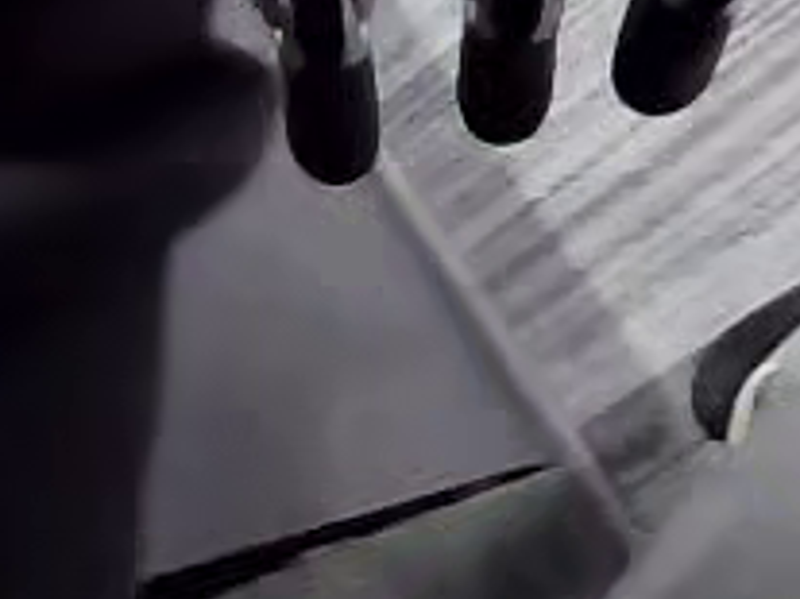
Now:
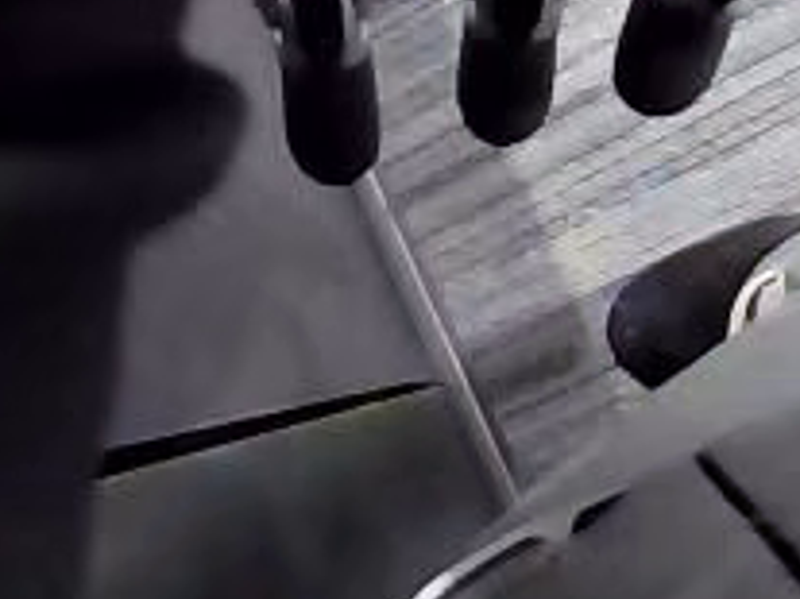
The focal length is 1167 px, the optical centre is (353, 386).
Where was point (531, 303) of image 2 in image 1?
[612, 386]
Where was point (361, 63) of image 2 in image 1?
on the gripper
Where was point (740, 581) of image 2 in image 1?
moved
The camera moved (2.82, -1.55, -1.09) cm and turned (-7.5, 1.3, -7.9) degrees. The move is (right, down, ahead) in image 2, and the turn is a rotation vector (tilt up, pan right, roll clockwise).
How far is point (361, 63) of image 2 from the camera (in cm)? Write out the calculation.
In image 1: it moves with the camera, so can't triangulate
Estimated depth ≈ 15.4 cm
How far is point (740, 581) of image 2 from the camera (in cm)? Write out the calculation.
In image 1: it moved, so can't triangulate
Estimated depth ≈ 7.5 cm
